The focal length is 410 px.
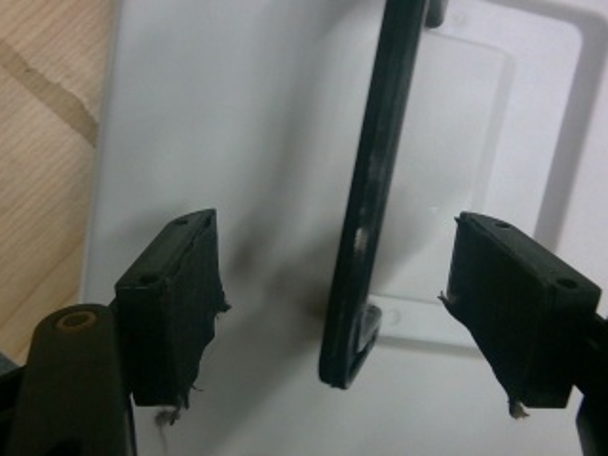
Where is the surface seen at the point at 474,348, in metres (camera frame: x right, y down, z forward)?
(0.057, 0.041, 0.139)

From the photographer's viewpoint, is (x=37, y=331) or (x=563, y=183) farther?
(x=563, y=183)

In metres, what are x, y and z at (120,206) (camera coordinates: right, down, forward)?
(-0.055, -0.007, 0.122)

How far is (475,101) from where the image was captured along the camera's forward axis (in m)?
0.130

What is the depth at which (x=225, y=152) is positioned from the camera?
0.404ft

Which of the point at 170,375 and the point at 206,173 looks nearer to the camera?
the point at 170,375

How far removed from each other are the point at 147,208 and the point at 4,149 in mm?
60

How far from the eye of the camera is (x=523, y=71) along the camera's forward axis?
0.131 m

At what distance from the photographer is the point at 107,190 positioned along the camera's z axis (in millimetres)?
120

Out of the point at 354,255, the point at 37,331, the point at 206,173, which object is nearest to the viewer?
the point at 37,331

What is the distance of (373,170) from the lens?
83 millimetres

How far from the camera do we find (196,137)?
0.122 m

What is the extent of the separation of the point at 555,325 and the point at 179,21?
0.391 ft

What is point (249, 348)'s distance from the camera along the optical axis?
133mm

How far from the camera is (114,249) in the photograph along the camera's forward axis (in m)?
0.123

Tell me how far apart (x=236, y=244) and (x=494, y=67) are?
9.8 cm

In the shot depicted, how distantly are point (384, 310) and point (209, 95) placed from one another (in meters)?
0.086

